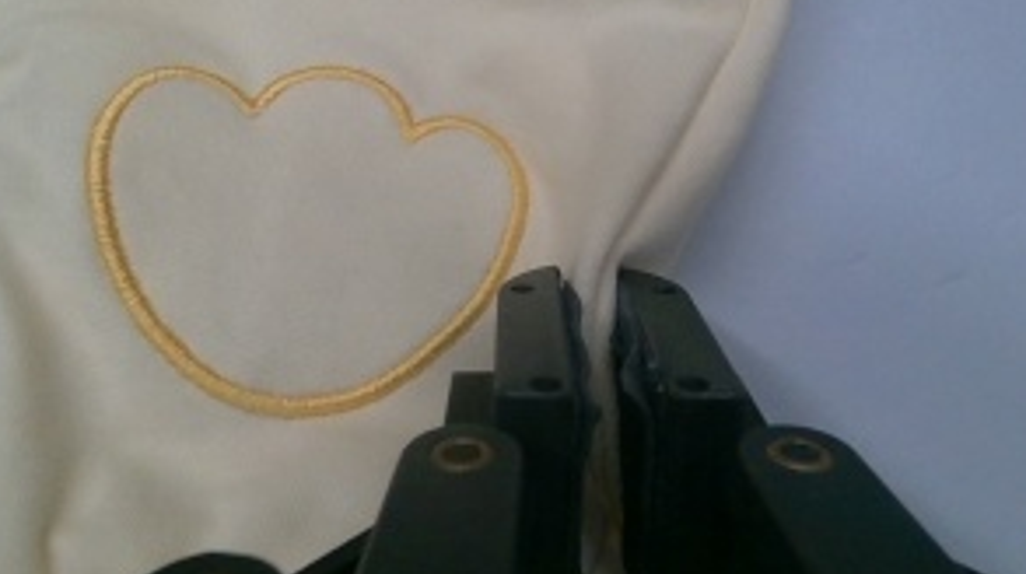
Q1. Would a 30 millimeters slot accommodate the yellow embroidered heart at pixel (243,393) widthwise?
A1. Nope

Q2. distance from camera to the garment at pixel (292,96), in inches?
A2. ~4.3 inches

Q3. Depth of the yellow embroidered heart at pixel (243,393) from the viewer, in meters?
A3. ~0.094 meters

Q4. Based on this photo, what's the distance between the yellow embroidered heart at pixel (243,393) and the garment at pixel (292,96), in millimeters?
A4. ~43 millimeters

